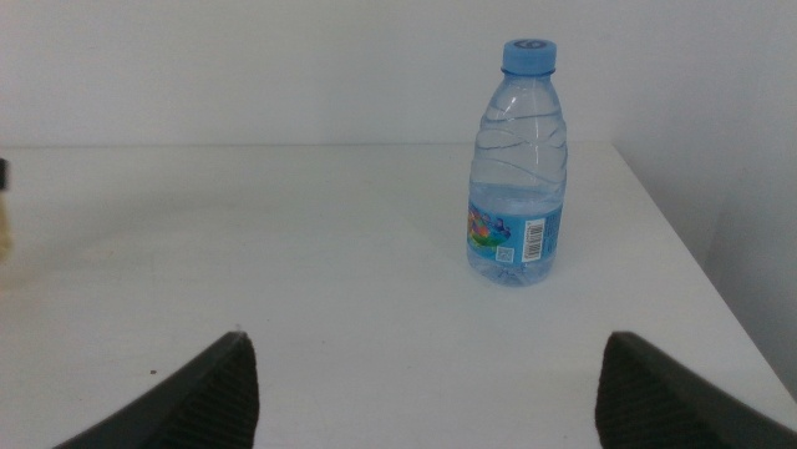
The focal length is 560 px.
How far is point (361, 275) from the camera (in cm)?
42.1
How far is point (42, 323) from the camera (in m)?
0.38
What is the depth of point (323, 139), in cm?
62.6
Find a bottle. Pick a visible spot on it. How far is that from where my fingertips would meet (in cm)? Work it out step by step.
Where the fingertips would meet: at (425, 380), depth ~ 11.9 cm
Bottle: at (518, 166), depth ~ 35.6 cm
Ahead = object depth - fingertip depth = 35.6 - 11.9 = 23.7 cm
Right of the fingertips ~ 7.4 cm
Down from the fingertips ~ -7.1 cm
Distance = sqrt(ahead**2 + right**2 + down**2) = sqrt(23.7**2 + 7.4**2 + (-7.1)**2) = 25.8 cm
